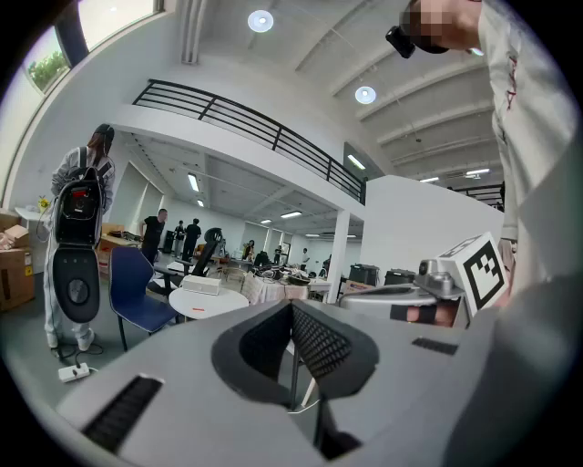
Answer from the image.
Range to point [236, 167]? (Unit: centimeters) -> About 280.6 centimeters
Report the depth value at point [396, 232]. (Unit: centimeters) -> About 300.8 centimeters
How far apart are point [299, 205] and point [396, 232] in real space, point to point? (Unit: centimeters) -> About 299.4 centimeters
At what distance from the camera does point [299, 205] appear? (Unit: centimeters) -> About 452.4 centimeters
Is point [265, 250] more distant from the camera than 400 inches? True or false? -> False
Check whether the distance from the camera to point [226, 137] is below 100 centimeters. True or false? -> False
